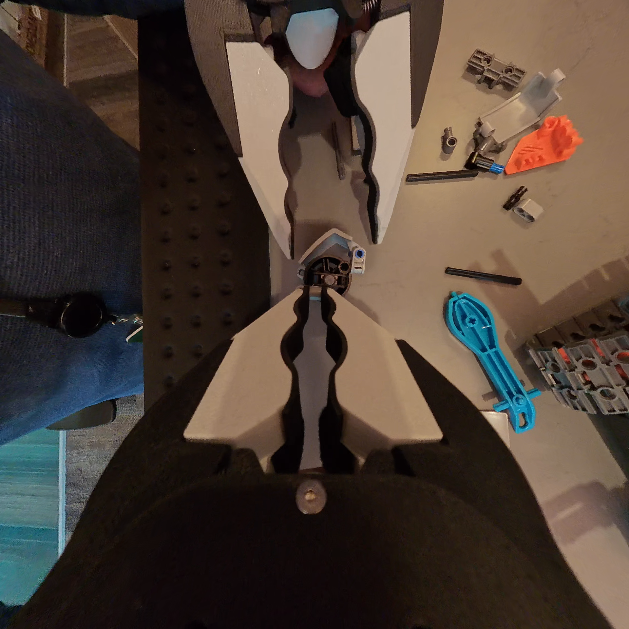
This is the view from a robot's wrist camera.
How far away does the point at x=595, y=548 sit from the point where this was shot, in mm? Format: JSON
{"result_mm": 164}
closer one? the point at x=605, y=481 / the point at x=343, y=406
Format: JSON
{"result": "point at x=343, y=406"}
how far the point at x=579, y=104 from the point at x=605, y=481
Answer in mm. Format: JSON
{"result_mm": 246}
For the point at x=148, y=126 and the point at x=55, y=199, how much farther from the camera is the first, in mm? Format: JSON
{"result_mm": 38}
How far off is the point at x=465, y=138 from the point at x=55, y=199, in mm? Format: JSON
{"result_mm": 277}
Say the depth of the point at x=579, y=104. Answer in mm. Format: JSON
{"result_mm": 177}
